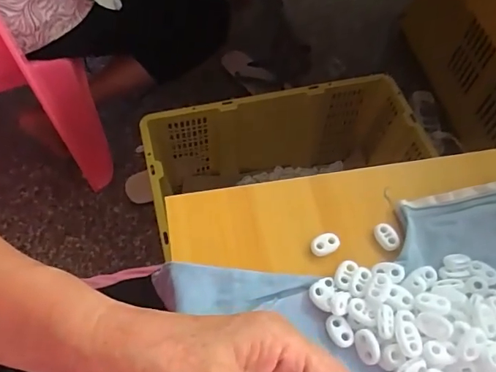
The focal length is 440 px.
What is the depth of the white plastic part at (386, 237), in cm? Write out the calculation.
Edges: (376, 224), (396, 249)
Real size ≈ 2.4 cm
Apparent size = √((396 − 376)² + (249 − 224)²) = 32 px
Distance from the camera = focal length × real size / apparent size = 440 × 2.4 / 32 = 33.0 cm
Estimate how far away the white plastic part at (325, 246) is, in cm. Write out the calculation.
Edges: (310, 244), (340, 244)
Real size ≈ 2.3 cm
Apparent size = 340 − 310 = 30 px
Distance from the camera = focal length × real size / apparent size = 440 × 2.3 / 30 = 33.7 cm
